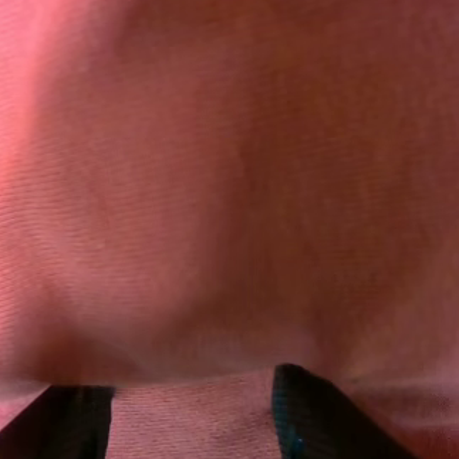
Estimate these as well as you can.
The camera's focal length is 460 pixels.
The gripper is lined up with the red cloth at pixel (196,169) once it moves 0.0 inches right and 1.8 inches up.
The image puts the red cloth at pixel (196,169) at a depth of 3.0 inches.
